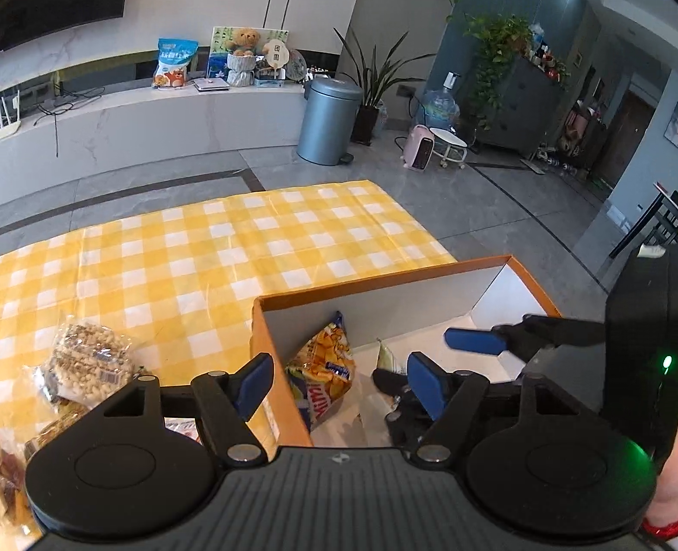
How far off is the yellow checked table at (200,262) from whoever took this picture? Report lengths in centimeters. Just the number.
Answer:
36.0
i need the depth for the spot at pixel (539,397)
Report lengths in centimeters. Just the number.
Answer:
7.8
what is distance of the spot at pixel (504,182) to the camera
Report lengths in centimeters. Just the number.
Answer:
205.9
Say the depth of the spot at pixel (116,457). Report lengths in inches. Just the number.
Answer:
1.9
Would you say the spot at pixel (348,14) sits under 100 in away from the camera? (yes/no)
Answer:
Yes.
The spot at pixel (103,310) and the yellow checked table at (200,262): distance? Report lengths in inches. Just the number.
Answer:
5.2
